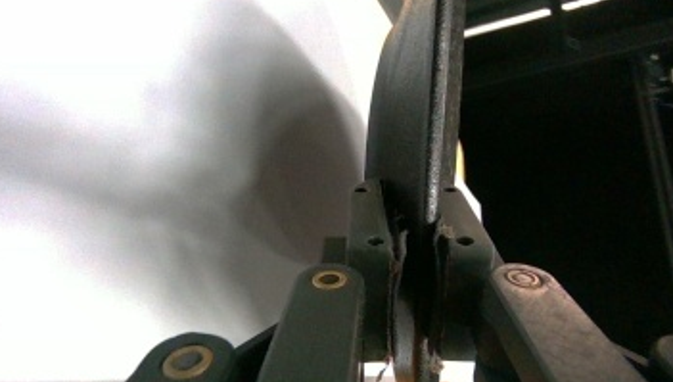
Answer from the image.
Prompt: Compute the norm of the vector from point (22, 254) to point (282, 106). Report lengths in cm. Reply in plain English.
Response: distance from point (22, 254) to point (282, 106) is roughly 12.8 cm

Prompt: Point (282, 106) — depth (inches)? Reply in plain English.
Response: The distance between the lens and point (282, 106) is 8.2 in.

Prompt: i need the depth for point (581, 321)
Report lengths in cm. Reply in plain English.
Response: The depth of point (581, 321) is 6.0 cm.

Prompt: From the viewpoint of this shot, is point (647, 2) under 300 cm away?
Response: yes

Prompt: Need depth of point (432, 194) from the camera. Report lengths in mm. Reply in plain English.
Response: The distance between the lens and point (432, 194) is 89 mm.

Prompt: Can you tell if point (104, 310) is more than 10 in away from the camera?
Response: no

